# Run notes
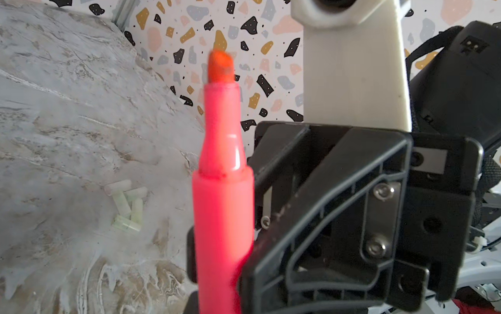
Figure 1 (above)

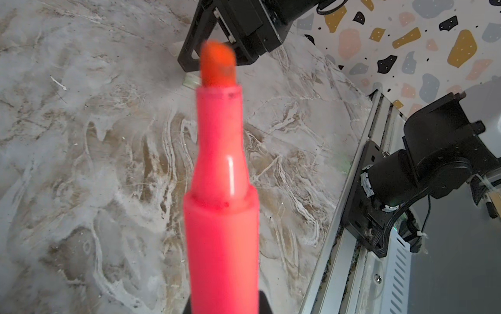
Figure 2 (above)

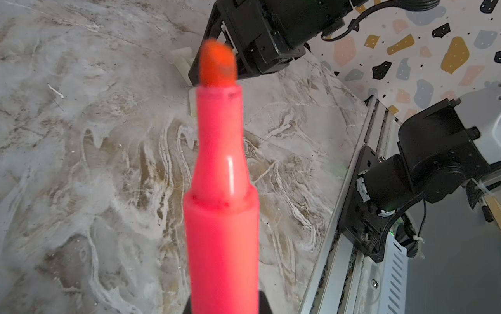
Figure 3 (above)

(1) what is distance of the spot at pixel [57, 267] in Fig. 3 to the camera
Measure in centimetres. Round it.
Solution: 18 centimetres
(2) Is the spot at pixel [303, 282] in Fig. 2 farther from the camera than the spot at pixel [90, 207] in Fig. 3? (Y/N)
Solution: Y
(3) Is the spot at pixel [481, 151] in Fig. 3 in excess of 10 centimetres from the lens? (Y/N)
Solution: Y
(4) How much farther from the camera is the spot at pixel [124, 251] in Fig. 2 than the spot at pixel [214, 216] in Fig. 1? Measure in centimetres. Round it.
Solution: 14 centimetres
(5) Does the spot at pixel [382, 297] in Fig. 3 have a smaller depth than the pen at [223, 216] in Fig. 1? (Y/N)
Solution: N
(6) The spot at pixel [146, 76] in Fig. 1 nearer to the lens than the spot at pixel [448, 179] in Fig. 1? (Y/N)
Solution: N
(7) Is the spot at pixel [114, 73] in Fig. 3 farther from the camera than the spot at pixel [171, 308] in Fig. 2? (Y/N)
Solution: Y
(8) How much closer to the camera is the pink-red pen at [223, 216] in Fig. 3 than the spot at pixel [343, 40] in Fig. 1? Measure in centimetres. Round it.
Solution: 7 centimetres
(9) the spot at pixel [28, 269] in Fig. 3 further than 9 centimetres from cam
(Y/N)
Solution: Y
